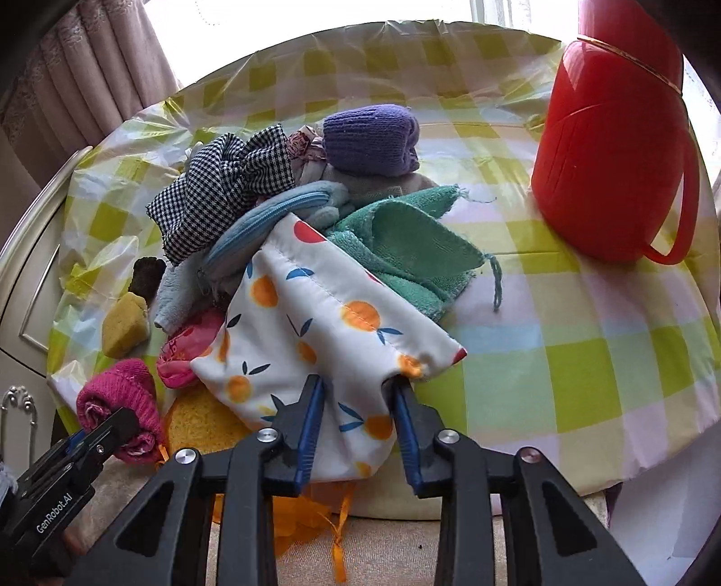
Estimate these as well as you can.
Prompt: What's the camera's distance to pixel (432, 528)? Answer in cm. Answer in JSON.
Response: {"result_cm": 10.8}

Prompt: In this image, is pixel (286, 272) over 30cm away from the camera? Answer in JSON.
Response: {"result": false}

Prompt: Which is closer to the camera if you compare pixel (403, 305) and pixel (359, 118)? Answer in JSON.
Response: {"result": "pixel (403, 305)"}

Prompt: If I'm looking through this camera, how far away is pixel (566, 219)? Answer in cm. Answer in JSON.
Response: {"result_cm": 16.5}

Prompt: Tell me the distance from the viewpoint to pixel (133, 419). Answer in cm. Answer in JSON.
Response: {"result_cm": 12.5}

